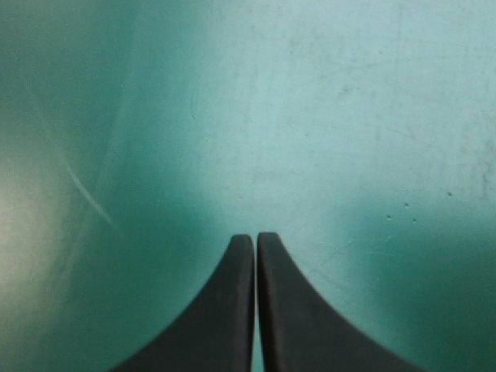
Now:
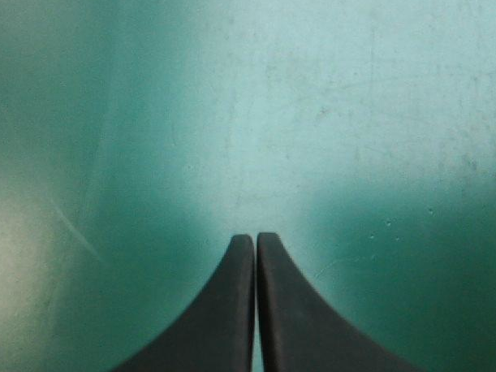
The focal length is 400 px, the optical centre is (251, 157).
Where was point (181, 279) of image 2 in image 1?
[195, 252]
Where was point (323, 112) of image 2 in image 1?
[345, 91]
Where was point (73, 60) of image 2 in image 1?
[94, 27]
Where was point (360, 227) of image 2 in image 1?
[377, 210]
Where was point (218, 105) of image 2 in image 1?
[238, 79]
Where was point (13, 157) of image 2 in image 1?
[31, 122]
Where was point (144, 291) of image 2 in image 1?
[157, 263]
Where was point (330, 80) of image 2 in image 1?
[354, 58]
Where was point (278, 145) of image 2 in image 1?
[297, 123]
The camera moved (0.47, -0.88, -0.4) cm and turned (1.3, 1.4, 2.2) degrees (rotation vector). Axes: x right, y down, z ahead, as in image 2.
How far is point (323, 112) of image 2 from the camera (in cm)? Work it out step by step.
Same point in image 1: (345, 91)
Lens distortion: small
With the camera's turn undone = (345, 91) rotated by (-1.3, -1.4, -2.2) degrees = (332, 97)
Disparity in y = 97 - 112 = -15 px
Pixels from centre = 97 - 157 = -60 px
Depth = (focal length · move down - pixels from centre · move ahead) / disparity = (400 · (-0.88) - (-60) · (-0.4)) / (-15) = (-352 - 24) / (-15) = -376 / (-15) = 25.1 cm
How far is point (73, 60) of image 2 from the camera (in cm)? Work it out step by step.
Same point in image 1: (94, 27)
Lens distortion: small
With the camera's turn undone = (94, 27) rotated by (-1.3, -1.4, -2.2) degrees = (79, 42)
Disparity in y = 42 - 60 = -18 px
Pixels from centre = 42 - 157 = -115 px
Depth = (focal length · move down - pixels from centre · move ahead) / disparity = (400 · (-0.88) - (-115) · (-0.4)) / (-18) = (-352 - 46) / (-18) = -398 / (-18) = 22.1 cm
